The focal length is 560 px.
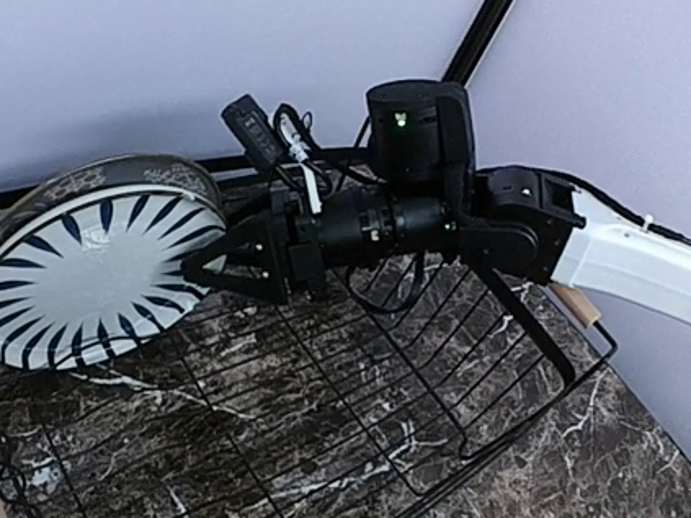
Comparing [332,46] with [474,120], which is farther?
[474,120]

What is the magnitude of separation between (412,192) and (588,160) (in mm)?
522

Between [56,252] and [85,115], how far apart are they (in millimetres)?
222

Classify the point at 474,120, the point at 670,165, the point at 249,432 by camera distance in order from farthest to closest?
the point at 474,120, the point at 670,165, the point at 249,432

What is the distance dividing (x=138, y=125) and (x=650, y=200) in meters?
0.692

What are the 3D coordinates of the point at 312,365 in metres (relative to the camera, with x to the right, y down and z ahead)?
(-0.031, 0.103, 0.538)

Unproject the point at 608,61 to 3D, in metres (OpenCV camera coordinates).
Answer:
(0.390, -0.289, 0.731)

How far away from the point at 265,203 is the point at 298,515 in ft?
0.820

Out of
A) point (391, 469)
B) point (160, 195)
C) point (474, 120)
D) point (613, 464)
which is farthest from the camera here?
point (474, 120)

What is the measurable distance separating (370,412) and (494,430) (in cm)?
15.2

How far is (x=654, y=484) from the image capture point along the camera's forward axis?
621mm

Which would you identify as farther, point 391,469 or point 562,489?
point 562,489

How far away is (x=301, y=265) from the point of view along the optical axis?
38.5 cm

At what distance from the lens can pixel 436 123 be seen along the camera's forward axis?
37.6 centimetres

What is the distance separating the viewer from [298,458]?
45.9 cm

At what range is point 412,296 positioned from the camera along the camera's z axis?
24.27 inches

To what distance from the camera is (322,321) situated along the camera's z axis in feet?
1.923

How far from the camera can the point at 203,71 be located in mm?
562

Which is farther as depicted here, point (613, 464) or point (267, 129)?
point (613, 464)

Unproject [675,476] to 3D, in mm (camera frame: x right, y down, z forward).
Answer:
(470, 290, 652)

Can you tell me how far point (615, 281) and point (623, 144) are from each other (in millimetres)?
463

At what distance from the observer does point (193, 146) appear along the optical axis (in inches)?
25.02

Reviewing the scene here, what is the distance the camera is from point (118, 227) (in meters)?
0.353
